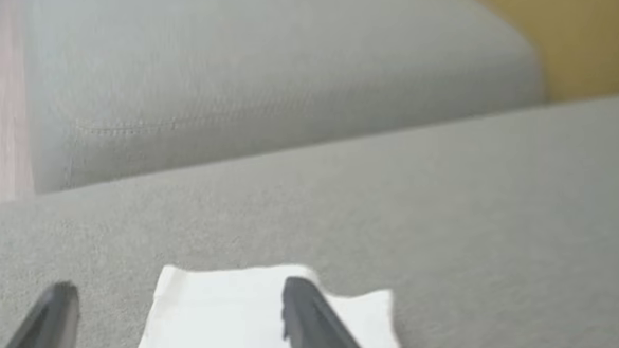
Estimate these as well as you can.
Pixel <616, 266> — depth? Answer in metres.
Roughly 0.325 metres from the viewpoint.
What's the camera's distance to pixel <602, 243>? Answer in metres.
Close to 0.339 metres.
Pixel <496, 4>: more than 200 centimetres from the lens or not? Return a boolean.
false
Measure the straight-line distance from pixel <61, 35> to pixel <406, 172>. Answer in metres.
It comes to 0.432 metres.
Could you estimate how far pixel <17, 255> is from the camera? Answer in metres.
It's about 0.277 metres away.
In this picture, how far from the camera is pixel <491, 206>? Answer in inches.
That's 14.1 inches.
